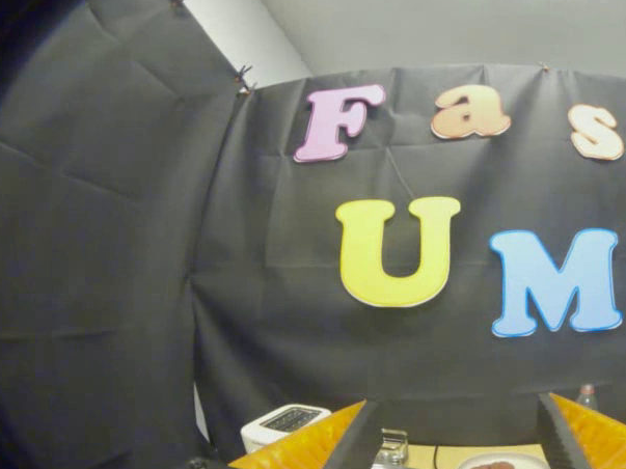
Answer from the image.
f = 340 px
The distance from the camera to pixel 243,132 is 133.0 centimeters.
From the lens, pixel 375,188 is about 100.0 centimeters away.
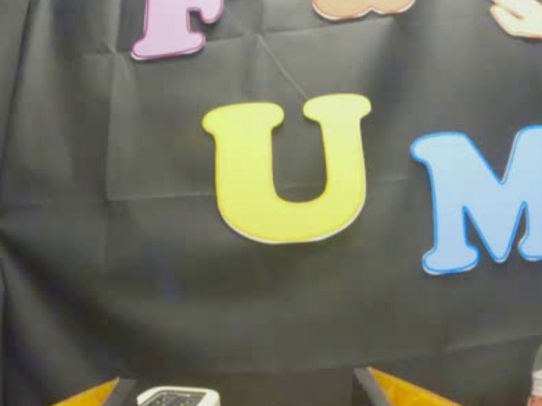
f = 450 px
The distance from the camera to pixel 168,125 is 97.1 centimeters.
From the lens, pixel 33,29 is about 106.4 centimeters away.
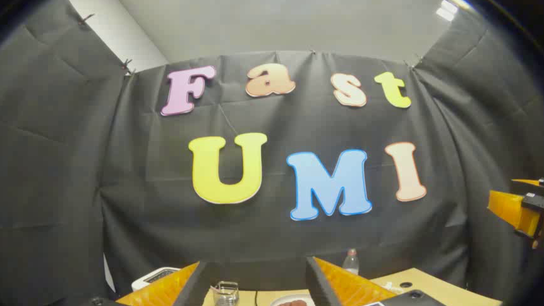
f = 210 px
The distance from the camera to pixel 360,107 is 101.7 centimeters.
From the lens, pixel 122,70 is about 105.8 centimeters away.
